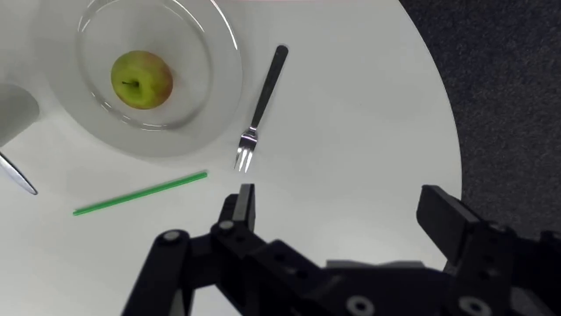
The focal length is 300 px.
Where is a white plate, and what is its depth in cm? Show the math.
Pixel: (178, 29)
Edge pixels: (47, 78), (241, 78)
Apparent size = 241 - 47 = 194 px
True size ~ 25.1 cm
Depth = focal length * true size / apparent size = 300 * 25.1 / 194 = 38.8 cm
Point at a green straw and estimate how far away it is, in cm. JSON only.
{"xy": [199, 176], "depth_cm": 48.4}
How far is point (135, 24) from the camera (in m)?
0.37
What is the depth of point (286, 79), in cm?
41.3
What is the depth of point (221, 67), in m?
0.39
